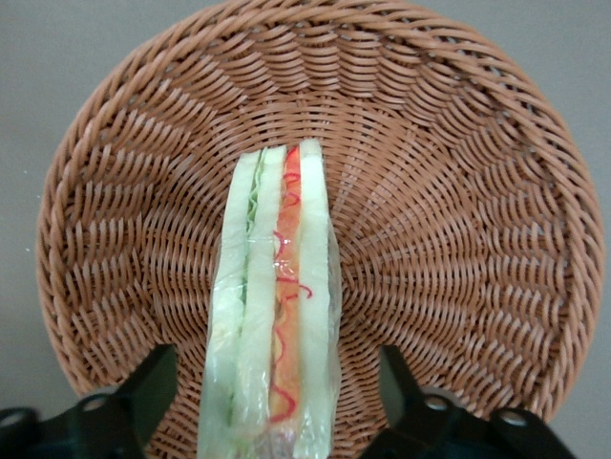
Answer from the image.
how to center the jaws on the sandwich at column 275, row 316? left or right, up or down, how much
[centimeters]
Left: 0.1 centimetres, up: 2.2 centimetres.
